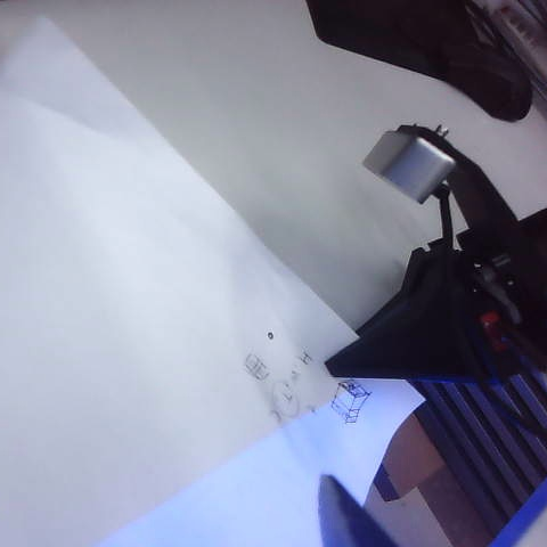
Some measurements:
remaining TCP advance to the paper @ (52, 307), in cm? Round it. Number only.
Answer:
14
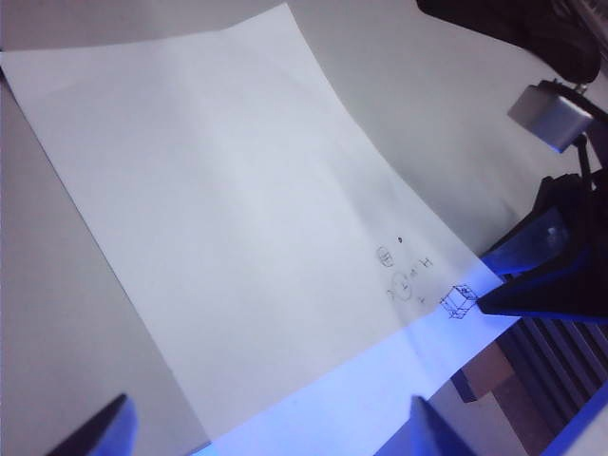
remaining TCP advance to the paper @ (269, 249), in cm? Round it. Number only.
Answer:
15
